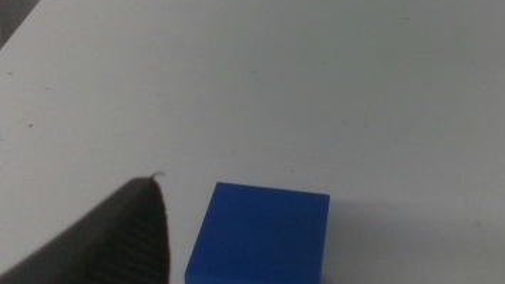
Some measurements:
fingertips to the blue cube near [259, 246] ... 15 centimeters
